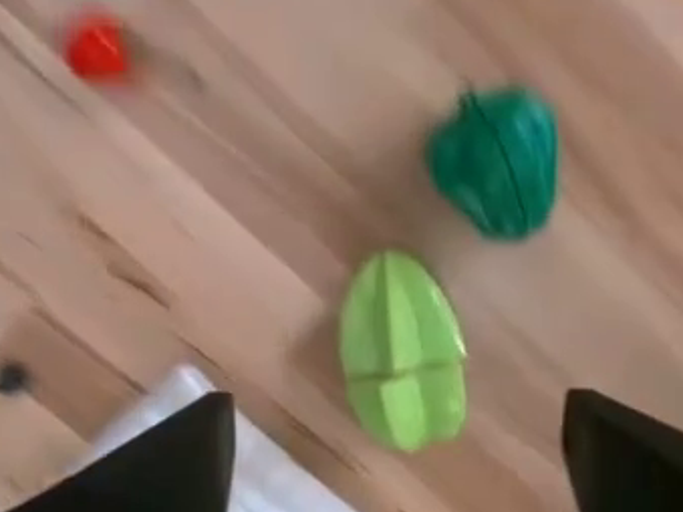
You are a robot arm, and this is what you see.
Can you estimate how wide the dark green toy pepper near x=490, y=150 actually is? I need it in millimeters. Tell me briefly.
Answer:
For the dark green toy pepper near x=490, y=150, the width is 44 millimeters.
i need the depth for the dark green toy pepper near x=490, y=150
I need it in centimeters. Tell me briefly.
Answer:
Measured from the camera, the dark green toy pepper near x=490, y=150 is 22.2 centimeters away.
